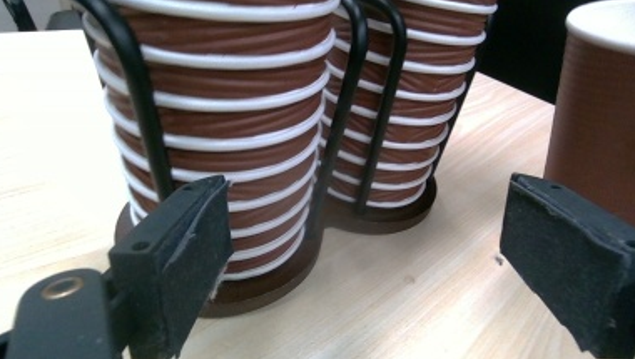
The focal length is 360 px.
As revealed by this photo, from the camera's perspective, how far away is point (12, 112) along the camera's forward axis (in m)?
0.272

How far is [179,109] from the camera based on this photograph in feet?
0.377

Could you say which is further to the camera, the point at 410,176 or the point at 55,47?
the point at 55,47

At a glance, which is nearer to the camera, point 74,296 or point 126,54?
point 74,296

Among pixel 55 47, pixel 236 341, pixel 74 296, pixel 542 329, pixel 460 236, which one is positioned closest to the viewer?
pixel 74 296

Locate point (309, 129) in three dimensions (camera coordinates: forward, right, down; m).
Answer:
(0.148, -0.003, -0.020)

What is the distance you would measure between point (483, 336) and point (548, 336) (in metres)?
0.037

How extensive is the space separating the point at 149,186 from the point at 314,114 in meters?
0.069

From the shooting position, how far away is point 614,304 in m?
0.064

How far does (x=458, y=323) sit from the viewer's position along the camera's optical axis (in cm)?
18.2

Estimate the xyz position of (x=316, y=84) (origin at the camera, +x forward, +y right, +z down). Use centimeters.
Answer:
(13.3, 0.0, -3.5)

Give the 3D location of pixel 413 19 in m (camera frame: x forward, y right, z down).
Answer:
(0.157, 0.042, -0.071)

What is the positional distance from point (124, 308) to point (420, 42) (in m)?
0.153

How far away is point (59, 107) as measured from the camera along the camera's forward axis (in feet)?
0.939

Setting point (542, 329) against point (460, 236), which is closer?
point (542, 329)

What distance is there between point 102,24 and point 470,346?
0.635ft

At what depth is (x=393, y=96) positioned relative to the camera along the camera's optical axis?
169 millimetres

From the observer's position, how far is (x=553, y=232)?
0.257 feet

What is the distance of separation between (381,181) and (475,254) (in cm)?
7.7

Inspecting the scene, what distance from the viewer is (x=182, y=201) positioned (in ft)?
0.279

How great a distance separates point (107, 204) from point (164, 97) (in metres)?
0.133

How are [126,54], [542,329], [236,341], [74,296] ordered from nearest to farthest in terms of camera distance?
[74,296] < [126,54] < [236,341] < [542,329]

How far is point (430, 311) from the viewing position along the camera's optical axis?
185mm
